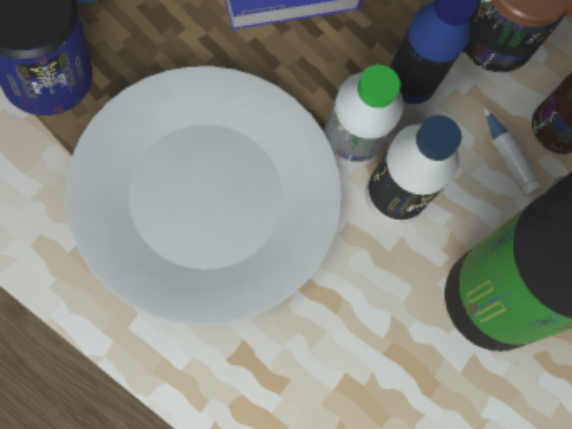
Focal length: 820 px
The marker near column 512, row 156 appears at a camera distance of 27.7 inches.
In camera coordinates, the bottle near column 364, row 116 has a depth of 24.3 inches.
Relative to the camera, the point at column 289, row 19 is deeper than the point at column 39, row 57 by 5.8 inches.
